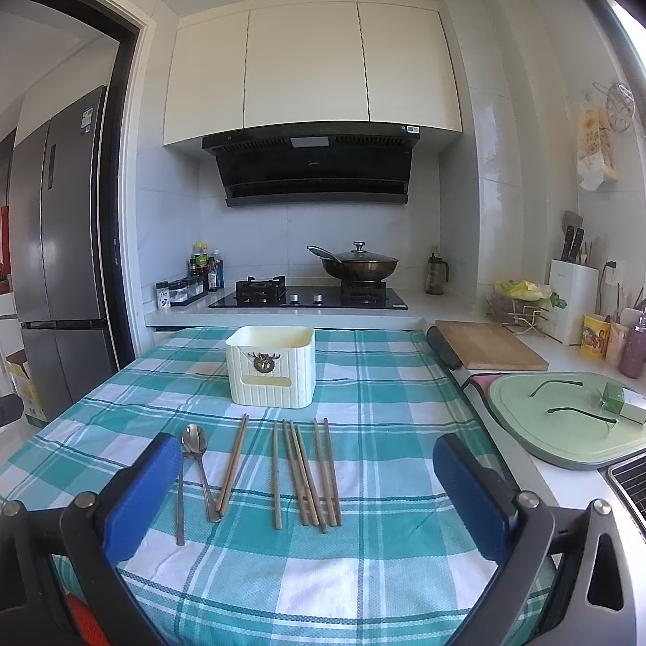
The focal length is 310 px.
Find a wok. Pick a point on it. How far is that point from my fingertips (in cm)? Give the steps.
Where the fingertips would meet: at (308, 428), depth ≈ 12.9 cm
Wok: at (362, 265), depth ≈ 110.6 cm
Ahead = object depth - fingertip depth = 110.6 - 12.9 = 97.7 cm
Right of the fingertips ≈ 20.9 cm
Down from the fingertips ≈ -32.9 cm
Total distance = sqrt(ahead^2 + right^2 + down^2) = sqrt(97.7^2 + 20.9^2 + (-32.9)^2) = 105.2 cm
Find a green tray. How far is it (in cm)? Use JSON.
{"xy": [514, 407], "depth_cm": 39.4}
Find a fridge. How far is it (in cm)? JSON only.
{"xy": [55, 259], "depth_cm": 99.8}
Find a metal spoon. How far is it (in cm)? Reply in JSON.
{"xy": [193, 440], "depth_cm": 45.2}
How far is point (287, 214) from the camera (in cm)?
145.3
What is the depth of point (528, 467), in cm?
29.9
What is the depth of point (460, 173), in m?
0.998
